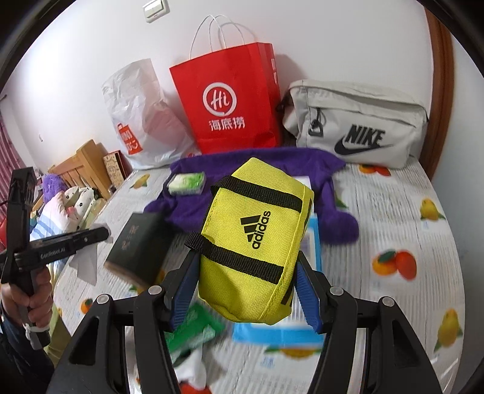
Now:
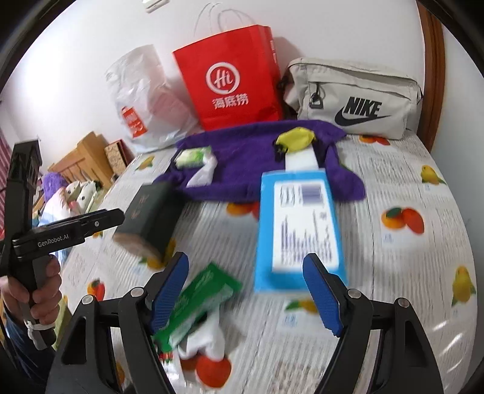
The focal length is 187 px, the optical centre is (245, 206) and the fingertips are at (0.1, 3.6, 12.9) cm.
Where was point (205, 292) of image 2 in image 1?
[190, 330]
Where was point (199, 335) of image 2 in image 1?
[183, 368]
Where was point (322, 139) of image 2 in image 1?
[319, 173]
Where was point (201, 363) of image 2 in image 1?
[185, 389]
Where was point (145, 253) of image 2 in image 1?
[134, 283]
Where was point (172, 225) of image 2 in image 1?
[162, 256]
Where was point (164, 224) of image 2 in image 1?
[153, 256]
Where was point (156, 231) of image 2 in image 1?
[145, 264]
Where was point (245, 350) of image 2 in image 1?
[225, 383]
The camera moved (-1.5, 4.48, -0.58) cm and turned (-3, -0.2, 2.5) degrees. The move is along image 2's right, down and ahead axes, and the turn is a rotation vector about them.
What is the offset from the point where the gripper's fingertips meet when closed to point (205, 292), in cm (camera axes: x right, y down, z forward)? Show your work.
Same point in image 1: (190, 330)
Lens distortion: too large to triangulate
Depth: about 19.5 cm
Right of the camera: about -4.6 cm
Down from the camera: about 9.8 cm
Offset = (right, down, depth) - fingertips = (-4.6, 9.8, 19.5) - (0.1, 3.6, 12.9) = (-4.7, 6.2, 6.6) cm
If I closed now, would that point be between the fingertips? no
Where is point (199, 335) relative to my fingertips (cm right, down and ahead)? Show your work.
Same point in image 1: (183, 368)
Lens distortion: too large to triangulate
Depth: about 15.9 cm
Right of the camera: about -5.0 cm
Down from the camera: about 13.7 cm
Offset = (right, down, depth) - fingertips = (-5.0, 13.7, 15.9) - (0.1, 3.6, 12.9) = (-5.1, 10.1, 3.0) cm
If I closed now, would that point be between the fingertips? no
